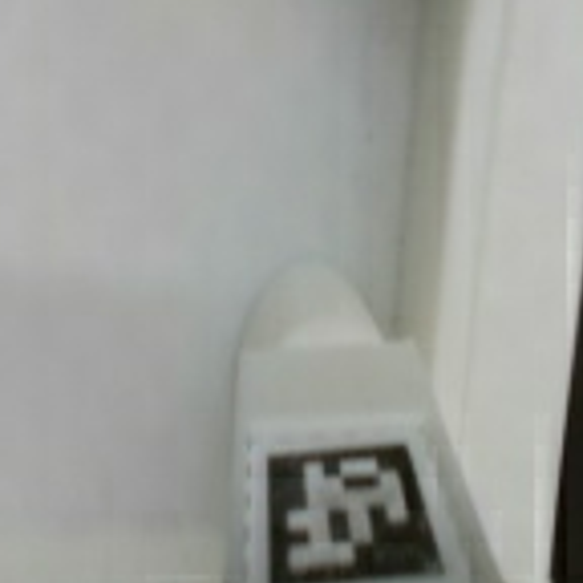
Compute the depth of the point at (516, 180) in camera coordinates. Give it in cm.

about 11 cm

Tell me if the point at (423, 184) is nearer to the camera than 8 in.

yes

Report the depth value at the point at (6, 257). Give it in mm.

about 132 mm

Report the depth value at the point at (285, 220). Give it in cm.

about 14 cm

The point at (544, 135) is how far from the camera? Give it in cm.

about 11 cm

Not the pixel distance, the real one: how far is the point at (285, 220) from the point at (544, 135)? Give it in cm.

about 5 cm

